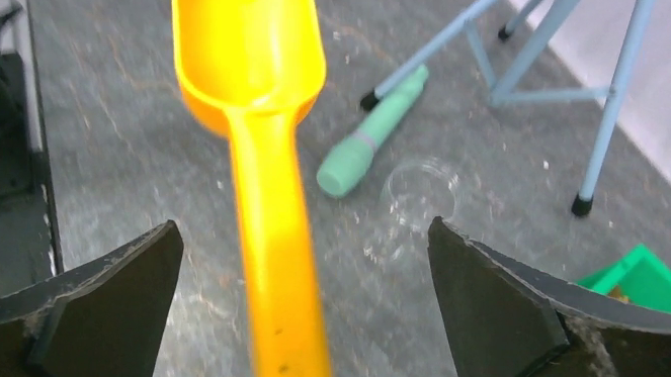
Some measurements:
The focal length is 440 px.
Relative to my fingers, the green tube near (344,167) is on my right.
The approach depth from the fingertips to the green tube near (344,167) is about 21.4 cm.
